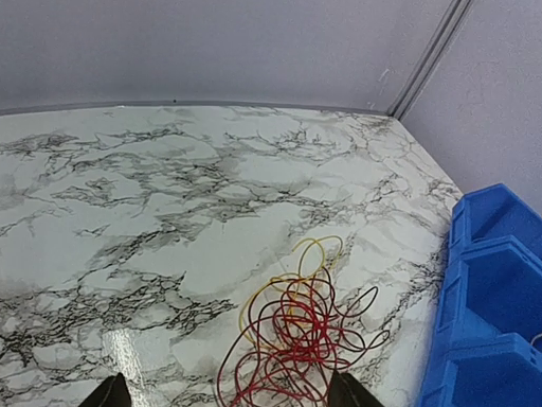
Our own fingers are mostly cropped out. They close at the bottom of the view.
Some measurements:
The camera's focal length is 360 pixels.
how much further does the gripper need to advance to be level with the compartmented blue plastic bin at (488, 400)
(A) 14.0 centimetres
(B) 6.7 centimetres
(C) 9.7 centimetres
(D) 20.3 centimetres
C
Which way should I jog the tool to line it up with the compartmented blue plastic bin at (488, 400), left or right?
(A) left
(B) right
B
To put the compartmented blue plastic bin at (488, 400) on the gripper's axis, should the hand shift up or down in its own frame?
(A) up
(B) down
B
